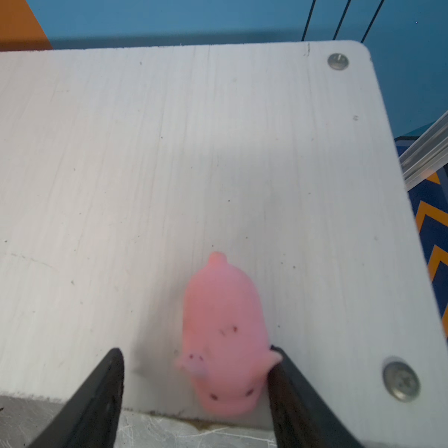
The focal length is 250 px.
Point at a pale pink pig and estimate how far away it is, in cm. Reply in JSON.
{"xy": [229, 358], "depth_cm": 8.0}
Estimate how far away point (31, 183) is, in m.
0.141
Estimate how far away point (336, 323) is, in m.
0.102
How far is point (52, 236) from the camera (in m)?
0.128
